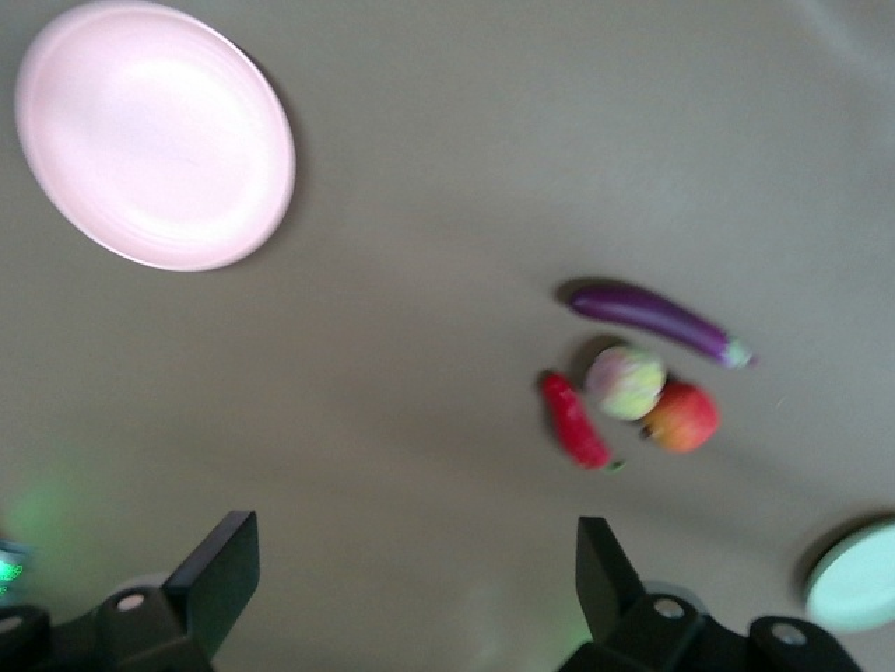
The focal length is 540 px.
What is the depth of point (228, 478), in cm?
59.5
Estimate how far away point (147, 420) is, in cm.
55.0
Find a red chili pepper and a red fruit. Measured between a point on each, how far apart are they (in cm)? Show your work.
Red chili pepper: pixel (576, 433), depth ≈ 58.6 cm
Red fruit: pixel (685, 419), depth ≈ 55.7 cm
Offset in the image plane ≈ 10.8 cm
Depth offset = 58.6 - 55.7 = 2.9 cm
Straight-line distance = √(offset in the image plane² + depth offset²) = √(10.8² + 2.9²) = 11.2 cm
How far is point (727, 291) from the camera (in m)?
0.58
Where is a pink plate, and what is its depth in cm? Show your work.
Position in the image: (154, 129)
Opposite edges: (70, 218), (239, 50)
Size in the image = √((239 - 70)² + (218 - 50)²) = 238 px
Real size ≈ 19.1 cm
Depth = focal length · real size / size in the image = 540 · 19.1 / 238 = 43.3 cm
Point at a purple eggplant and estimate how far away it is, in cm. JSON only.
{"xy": [625, 304], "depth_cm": 53.2}
